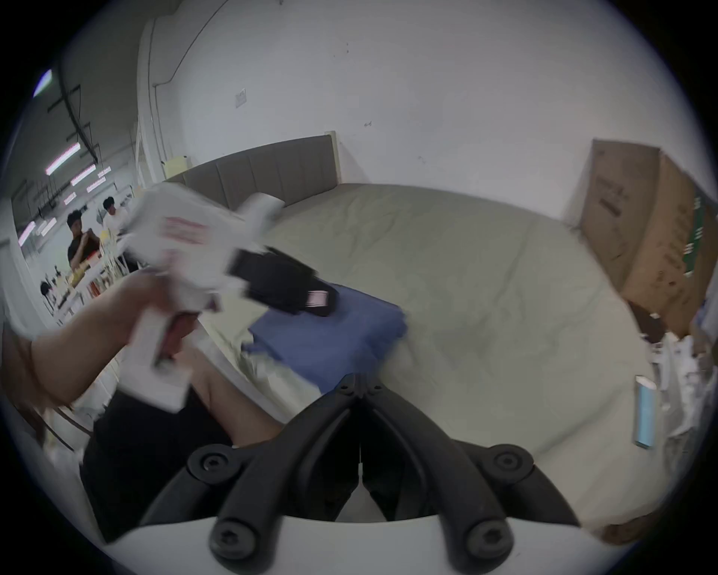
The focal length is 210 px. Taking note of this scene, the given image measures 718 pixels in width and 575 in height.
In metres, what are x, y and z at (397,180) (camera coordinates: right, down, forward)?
(0.231, -0.643, 1.160)

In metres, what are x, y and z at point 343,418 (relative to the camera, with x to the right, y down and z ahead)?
(-0.006, 0.051, 0.073)

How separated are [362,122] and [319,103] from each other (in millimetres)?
376

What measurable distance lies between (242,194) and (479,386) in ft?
3.513

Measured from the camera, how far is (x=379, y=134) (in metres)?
1.035

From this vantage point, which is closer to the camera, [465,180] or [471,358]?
[471,358]

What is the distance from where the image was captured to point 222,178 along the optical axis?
27.95 inches

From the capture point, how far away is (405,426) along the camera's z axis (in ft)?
0.207

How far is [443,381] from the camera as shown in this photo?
0.869 feet

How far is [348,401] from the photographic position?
81 millimetres

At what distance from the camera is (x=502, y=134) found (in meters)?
0.681

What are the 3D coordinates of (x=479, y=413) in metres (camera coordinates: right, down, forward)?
(0.159, 0.165, 0.218)

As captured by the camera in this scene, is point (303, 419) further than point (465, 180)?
No

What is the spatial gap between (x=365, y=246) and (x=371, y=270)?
11.9cm

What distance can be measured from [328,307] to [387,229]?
48.5 cm

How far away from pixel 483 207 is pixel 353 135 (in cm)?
90.4

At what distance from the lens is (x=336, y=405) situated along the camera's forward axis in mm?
78

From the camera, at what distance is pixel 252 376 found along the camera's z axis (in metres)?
0.296

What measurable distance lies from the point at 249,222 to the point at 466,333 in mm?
342

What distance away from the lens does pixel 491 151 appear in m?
0.767

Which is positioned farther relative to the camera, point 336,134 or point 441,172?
point 336,134

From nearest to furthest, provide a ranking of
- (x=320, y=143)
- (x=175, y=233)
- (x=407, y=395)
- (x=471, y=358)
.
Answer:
(x=175, y=233)
(x=407, y=395)
(x=471, y=358)
(x=320, y=143)

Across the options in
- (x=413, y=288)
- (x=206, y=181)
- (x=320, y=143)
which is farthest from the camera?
(x=320, y=143)
